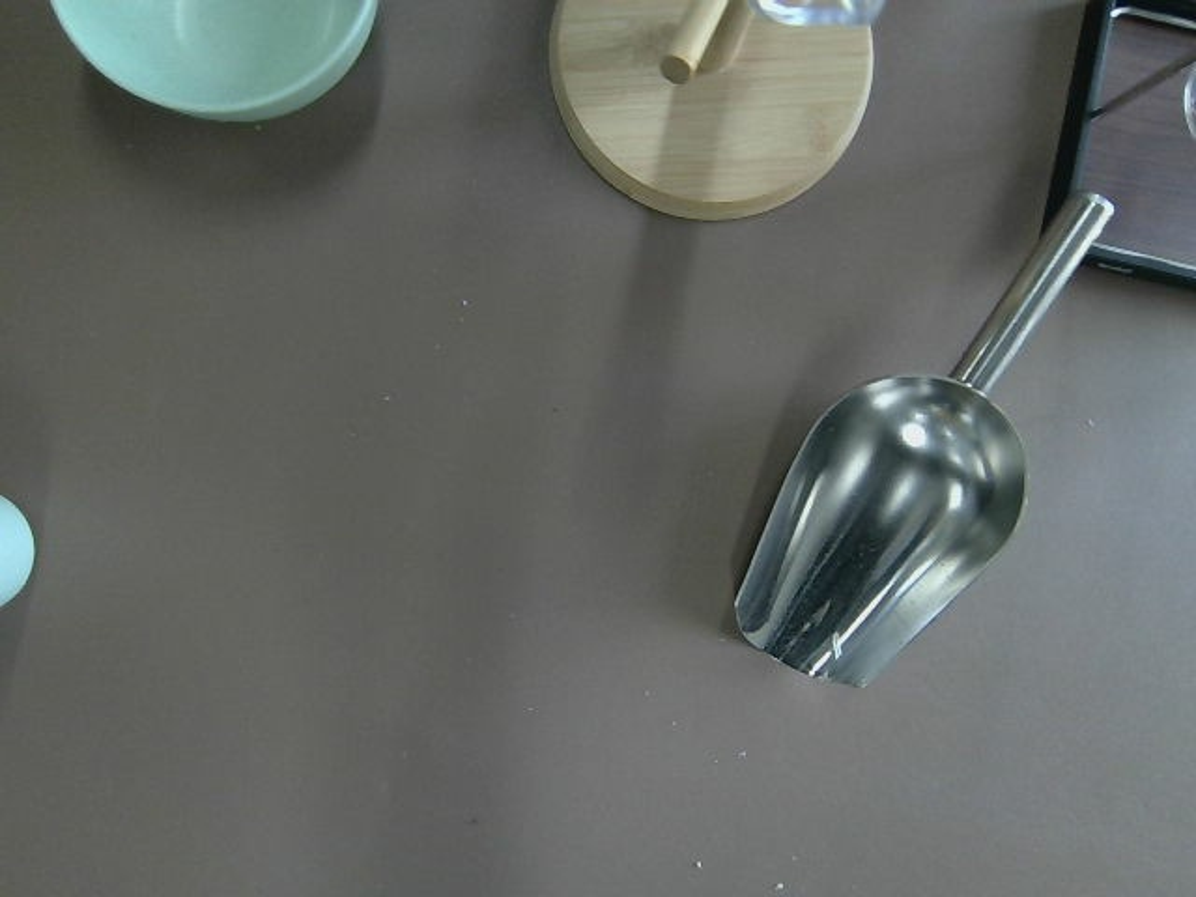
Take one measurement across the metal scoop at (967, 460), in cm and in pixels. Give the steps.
True size ≈ 8.3 cm
Edge pixels: (884, 378), (1019, 512)
Size in the image = √((1019 - 884)² + (512 - 378)²) = 190 px
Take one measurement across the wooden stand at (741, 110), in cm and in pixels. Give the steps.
True size ≈ 14.0 cm
Edge pixels: (559, 110), (864, 110)
Size in the image = 864 - 559 = 305 px
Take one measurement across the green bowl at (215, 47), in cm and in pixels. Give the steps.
True size ≈ 10.4 cm
Edge pixels: (86, 61), (355, 61)
Size in the image = 355 - 86 = 269 px
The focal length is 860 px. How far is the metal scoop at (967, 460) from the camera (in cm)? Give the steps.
Distance = focal length · true size / size in the image = 860 · 8.3 / 190 = 37.6 cm
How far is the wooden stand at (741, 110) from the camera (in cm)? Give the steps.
Distance = focal length · true size / size in the image = 860 · 14.0 / 305 = 39.5 cm
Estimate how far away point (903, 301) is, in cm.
40.9
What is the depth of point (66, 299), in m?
0.395
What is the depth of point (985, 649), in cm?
40.9
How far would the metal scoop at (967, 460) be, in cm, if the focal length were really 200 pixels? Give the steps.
Distance = focal length · true size / size in the image = 200 · 8.3 / 190 = 8.7 cm
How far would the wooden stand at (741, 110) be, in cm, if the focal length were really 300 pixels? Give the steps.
Distance = focal length · true size / size in the image = 300 · 14.0 / 305 = 13.8 cm
